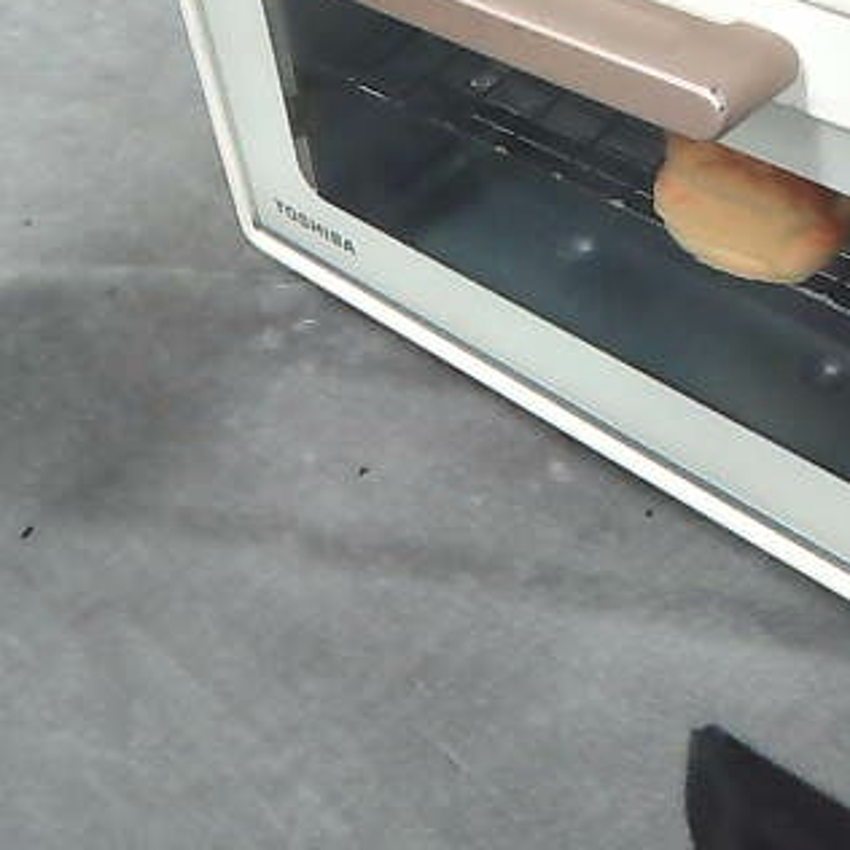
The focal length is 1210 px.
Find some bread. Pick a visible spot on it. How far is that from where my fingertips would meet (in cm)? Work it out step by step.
Where the fingertips would meet: pixel (329, 771), depth ≈ 12.3 cm
Bread: pixel (743, 216), depth ≈ 30.7 cm
Ahead = object depth - fingertip depth = 30.7 - 12.3 = 18.4 cm
Right of the fingertips ≈ 10.6 cm
Down from the fingertips ≈ -9.6 cm
Straight-line distance = √(ahead² + right² + down²) = √(18.4² + 10.6² + (-9.6)²) = 23.3 cm
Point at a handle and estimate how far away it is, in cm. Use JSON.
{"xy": [689, 73], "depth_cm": 23.1}
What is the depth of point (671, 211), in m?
0.32
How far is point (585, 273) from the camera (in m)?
0.44
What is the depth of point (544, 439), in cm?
42.5
